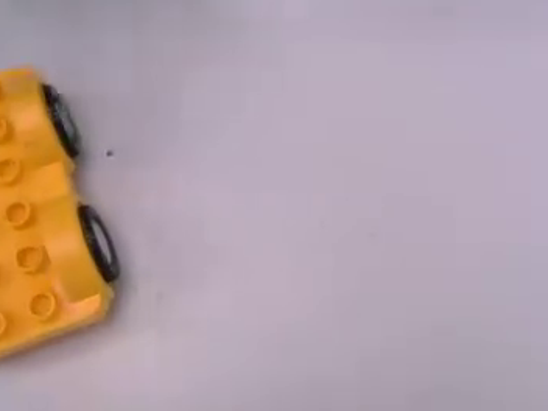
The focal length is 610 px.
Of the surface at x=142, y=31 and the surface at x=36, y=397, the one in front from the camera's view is the surface at x=36, y=397.
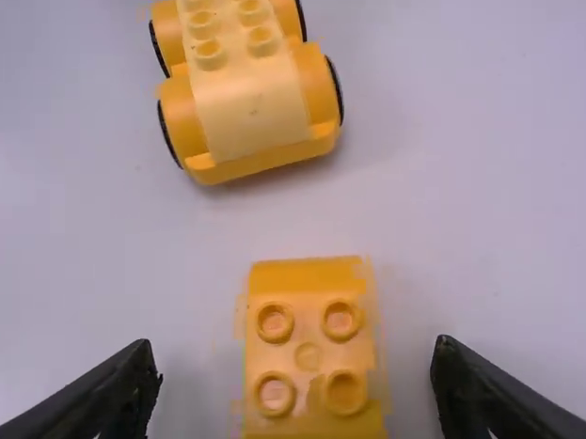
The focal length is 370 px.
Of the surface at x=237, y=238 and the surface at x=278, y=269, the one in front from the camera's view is the surface at x=278, y=269.
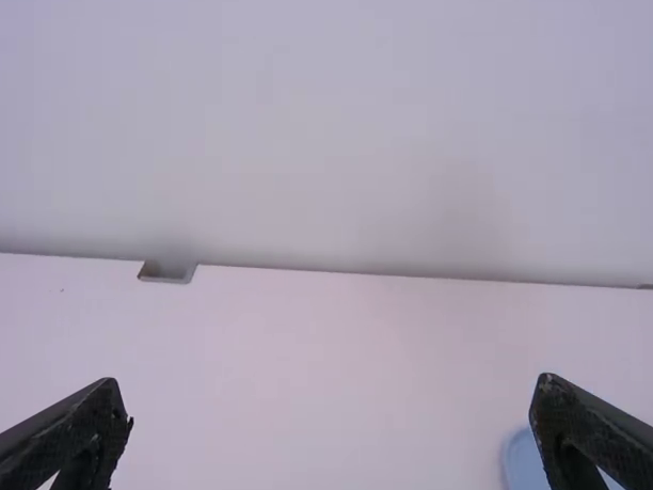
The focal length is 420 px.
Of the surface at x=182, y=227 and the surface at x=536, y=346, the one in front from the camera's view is the surface at x=536, y=346.
